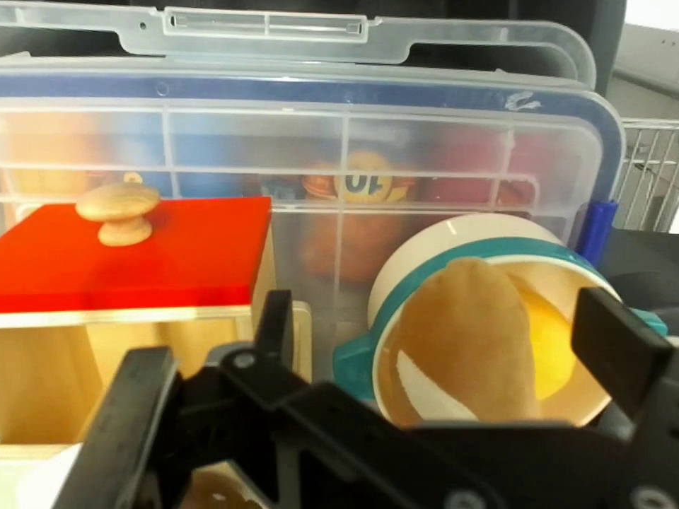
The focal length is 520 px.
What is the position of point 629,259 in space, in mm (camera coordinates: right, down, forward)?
(305, 6, 543)

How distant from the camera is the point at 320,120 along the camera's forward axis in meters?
0.26

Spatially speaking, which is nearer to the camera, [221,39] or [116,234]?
[116,234]

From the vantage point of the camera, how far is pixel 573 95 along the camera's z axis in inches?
10.16

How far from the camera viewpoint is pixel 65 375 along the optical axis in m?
0.27

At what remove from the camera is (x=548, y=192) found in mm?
278

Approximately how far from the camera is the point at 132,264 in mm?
205

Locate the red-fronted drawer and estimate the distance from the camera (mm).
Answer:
(188, 243), 220 mm

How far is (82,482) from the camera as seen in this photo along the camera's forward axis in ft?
0.26

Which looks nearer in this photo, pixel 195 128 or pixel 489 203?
pixel 195 128

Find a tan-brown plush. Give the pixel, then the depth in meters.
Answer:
(467,339), 0.231 meters

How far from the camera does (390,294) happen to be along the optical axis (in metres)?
0.24

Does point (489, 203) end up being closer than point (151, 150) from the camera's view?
No

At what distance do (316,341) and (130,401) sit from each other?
22.5cm

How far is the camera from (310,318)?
0.30m

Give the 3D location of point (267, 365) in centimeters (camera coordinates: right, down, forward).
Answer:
(-1.5, 2.4, 11.0)

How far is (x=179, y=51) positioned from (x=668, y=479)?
29.8 cm

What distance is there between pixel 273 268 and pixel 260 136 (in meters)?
0.07

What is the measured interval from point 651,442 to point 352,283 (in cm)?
22.6
